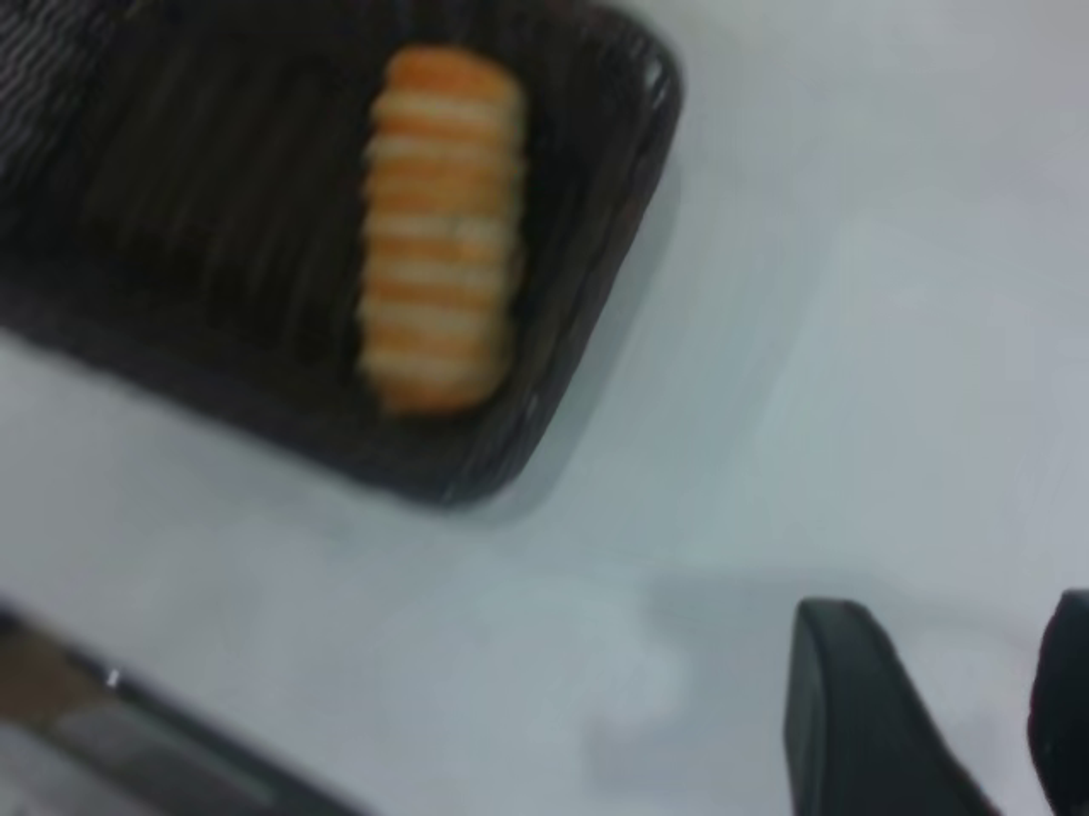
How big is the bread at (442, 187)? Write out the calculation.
Actual size ≈ 14.1 cm
Endpoints: (428, 414), (452, 47)
Apparent size = √((452 − 428)² + (414 − 47)²) = 368 px
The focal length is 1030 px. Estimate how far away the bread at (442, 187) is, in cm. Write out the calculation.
Depth = focal length × actual size / apparent size = 1030 × 14.1 / 368 = 39.5 cm
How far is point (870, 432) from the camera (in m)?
0.434
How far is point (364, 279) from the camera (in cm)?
41.3
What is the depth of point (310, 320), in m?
0.449
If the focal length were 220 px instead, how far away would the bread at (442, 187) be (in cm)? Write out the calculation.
Depth = focal length × actual size / apparent size = 220 × 14.1 / 368 = 8.4 cm
